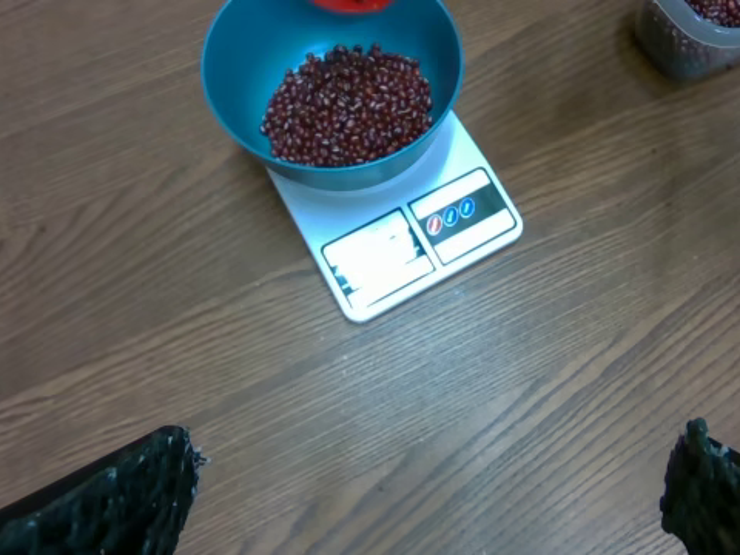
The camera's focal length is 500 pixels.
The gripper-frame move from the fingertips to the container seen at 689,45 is 20.1 centimetres to the right, 6.5 centimetres up and 37.2 centimetres forward.
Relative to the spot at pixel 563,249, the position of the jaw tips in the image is lower.
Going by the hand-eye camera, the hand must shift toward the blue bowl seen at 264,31 up.
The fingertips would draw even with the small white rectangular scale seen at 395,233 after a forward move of 28.0 centimetres.
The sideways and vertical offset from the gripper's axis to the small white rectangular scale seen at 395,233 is 3.3 centimetres to the left and 6.2 centimetres down.
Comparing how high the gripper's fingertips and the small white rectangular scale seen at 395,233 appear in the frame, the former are lower.
